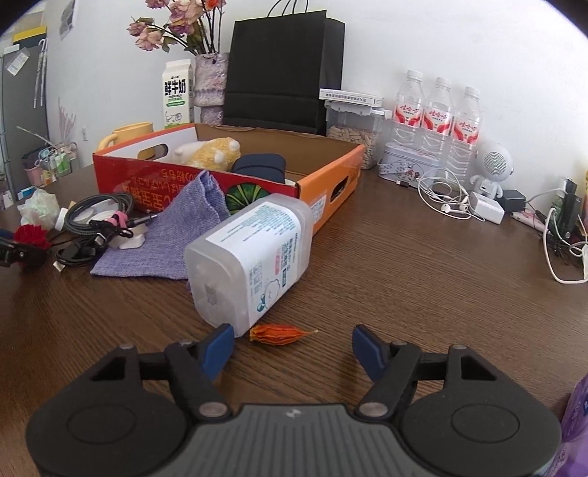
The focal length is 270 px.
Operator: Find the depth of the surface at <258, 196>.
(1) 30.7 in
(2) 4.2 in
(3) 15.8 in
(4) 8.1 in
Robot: (4)
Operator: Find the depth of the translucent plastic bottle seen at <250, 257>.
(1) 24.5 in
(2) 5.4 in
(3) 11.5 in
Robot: (2)
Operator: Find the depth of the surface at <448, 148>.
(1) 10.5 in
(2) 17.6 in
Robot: (2)
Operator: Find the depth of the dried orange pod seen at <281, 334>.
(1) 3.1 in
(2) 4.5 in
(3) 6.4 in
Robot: (3)
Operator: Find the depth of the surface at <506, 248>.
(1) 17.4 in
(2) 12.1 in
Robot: (2)
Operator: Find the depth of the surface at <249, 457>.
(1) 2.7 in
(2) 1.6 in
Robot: (2)
